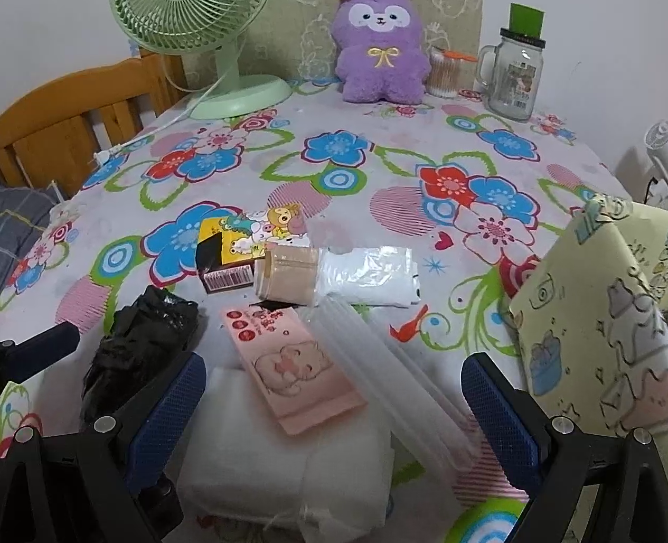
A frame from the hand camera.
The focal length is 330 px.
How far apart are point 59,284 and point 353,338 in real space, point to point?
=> About 10.0 in
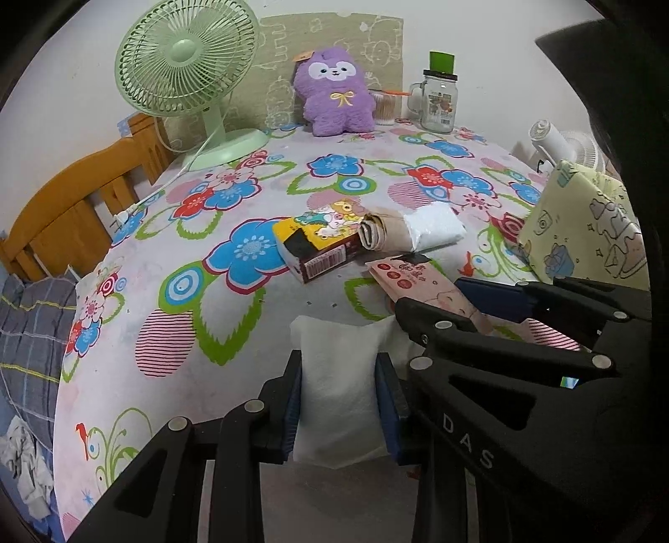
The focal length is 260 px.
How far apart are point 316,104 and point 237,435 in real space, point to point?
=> About 19.3 in
